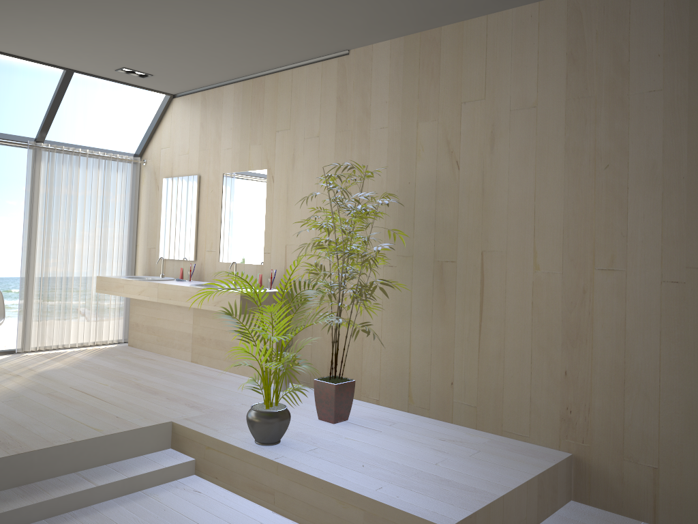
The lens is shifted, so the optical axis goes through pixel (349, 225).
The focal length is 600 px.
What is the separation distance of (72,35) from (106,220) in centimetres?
234

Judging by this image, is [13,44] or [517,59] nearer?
[517,59]

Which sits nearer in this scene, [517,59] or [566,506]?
[566,506]

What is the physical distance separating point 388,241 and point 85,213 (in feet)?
11.9

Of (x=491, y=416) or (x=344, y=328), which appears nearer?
(x=491, y=416)

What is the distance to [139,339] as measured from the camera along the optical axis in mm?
6499

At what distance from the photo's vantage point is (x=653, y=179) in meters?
3.32

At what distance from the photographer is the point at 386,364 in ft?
14.6

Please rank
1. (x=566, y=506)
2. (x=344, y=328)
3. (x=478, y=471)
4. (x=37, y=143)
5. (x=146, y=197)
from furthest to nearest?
(x=146, y=197)
(x=37, y=143)
(x=344, y=328)
(x=566, y=506)
(x=478, y=471)

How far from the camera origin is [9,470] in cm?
316

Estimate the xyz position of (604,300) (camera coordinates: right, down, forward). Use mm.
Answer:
(1465, 428, 3455)

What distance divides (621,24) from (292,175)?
2.81m

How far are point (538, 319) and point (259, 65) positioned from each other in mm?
3270

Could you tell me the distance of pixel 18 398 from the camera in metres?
4.29

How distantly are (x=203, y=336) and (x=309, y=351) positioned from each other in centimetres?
130

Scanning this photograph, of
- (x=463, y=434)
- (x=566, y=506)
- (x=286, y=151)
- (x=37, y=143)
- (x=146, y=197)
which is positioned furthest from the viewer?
(x=146, y=197)

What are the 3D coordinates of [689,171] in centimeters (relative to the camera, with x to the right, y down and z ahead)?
(181, -29, 320)

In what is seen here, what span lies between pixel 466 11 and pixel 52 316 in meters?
4.92

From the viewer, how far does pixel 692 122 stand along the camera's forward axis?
3.21 m

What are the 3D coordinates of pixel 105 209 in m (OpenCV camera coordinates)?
(-2.65, -0.18, 6.56)

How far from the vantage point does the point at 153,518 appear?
10.1 ft

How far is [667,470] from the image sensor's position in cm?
319

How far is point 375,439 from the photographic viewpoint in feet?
12.0
